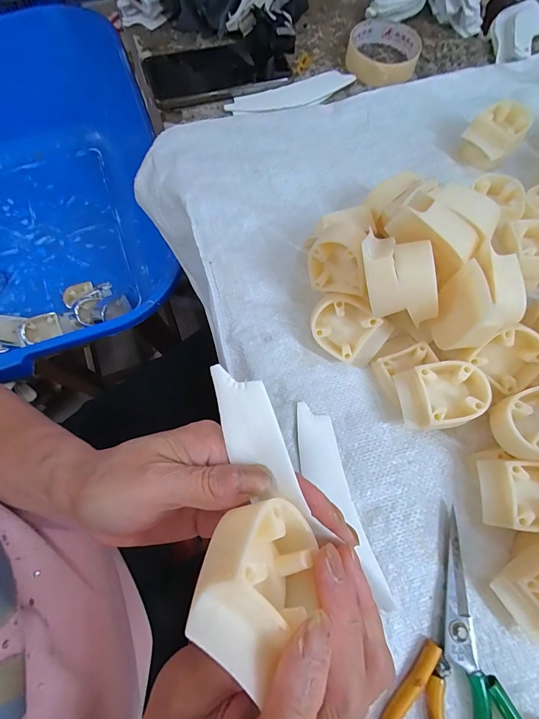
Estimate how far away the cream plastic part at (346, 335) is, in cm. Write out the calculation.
Endpoints: (316, 304), (377, 352)
True size ~ 6.3 cm
Size in pixels = sqrt((377 - 316)**2 + (352 - 304)**2) = 78 px
Focal length ~ 350 px
Depth = focal length * true size / size in pixels = 350 * 6.3 / 78 = 28.3 cm
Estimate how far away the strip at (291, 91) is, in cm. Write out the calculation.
Endpoints: (229, 112), (356, 76)
True size ~ 15.2 cm
Size in pixels = sqrt((356 - 229)**2 + (112 - 76)**2) = 132 px
Depth = focal length * true size / size in pixels = 350 * 15.2 / 132 = 40.3 cm
